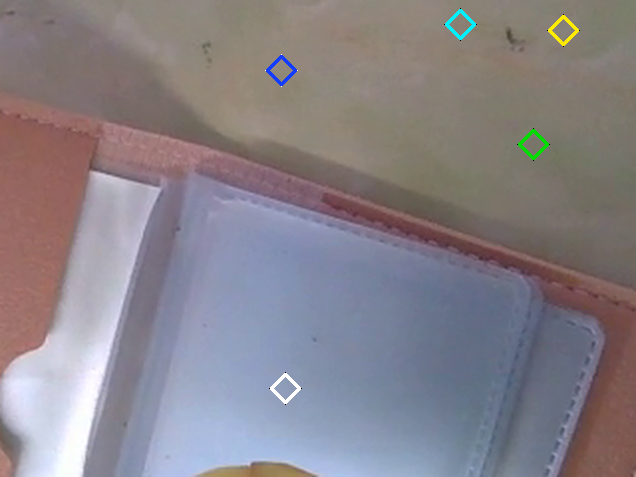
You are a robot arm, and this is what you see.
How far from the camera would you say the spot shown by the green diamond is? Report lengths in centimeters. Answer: 11.7 centimetres
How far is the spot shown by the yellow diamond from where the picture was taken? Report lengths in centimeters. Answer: 11.4 centimetres
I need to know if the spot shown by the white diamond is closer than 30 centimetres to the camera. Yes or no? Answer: yes
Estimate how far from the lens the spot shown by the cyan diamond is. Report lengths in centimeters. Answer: 12.0 centimetres
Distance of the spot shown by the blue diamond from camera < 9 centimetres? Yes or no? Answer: no
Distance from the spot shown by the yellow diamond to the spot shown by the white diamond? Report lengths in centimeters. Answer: 6.9 centimetres
